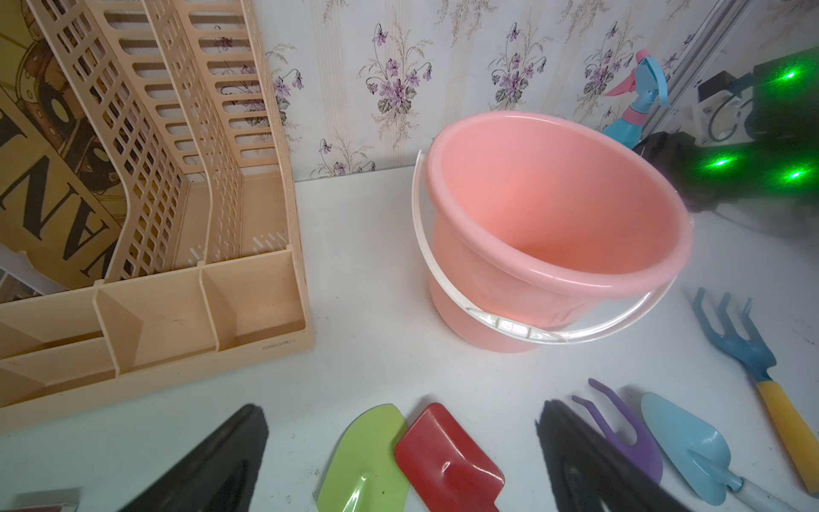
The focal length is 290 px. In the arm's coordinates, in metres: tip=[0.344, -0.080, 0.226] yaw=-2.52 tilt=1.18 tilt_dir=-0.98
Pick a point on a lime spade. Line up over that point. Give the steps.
Lime spade: pixel (362, 461)
Where the gripper would land: (386, 479)
Offset right in the picture: about -0.022 m
Offset up in the picture: about 0.012 m
Picture right, in the arm's axes = (cos(yaw), sin(yaw)) = (cos(-2.52), sin(-2.52)) = (-0.813, -0.582)
Picture up, in the arm's axes = (-sin(yaw), cos(yaw)) = (0.582, -0.813)
Move = offset right * picture right + offset up * picture up = -0.022 * (-0.813, -0.582) + 0.012 * (0.582, -0.813) = (0.025, 0.003) m
Goal = tip + move = (0.344, -0.080) + (0.025, 0.003) = (0.369, -0.077) m
Length of the move = sqrt(0.025^2 + 0.003^2) = 0.025 m
Lined up before moving (within 0.02 m)? 0.025 >= 0.02, so no
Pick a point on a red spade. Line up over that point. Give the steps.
Red spade: pixel (446, 461)
Where the gripper would land: (386, 479)
Offset right in the picture: about 0.055 m
Offset up in the picture: about 0.013 m
Picture right, in the arm's axes = (cos(yaw), sin(yaw)) = (cos(-2.52), sin(-2.52)) = (-0.813, -0.582)
Picture up, in the arm's axes = (-sin(yaw), cos(yaw)) = (0.582, -0.813)
Move = offset right * picture right + offset up * picture up = 0.055 * (-0.813, -0.582) + 0.013 * (0.582, -0.813) = (-0.037, -0.043) m
Goal = tip + move = (0.344, -0.080) + (-0.037, -0.043) = (0.307, -0.123) m
Length of the move = sqrt((-0.037)^2 + (-0.043)^2) = 0.057 m
Lined up before moving (within 0.02 m)? 0.057 >= 0.02, so no
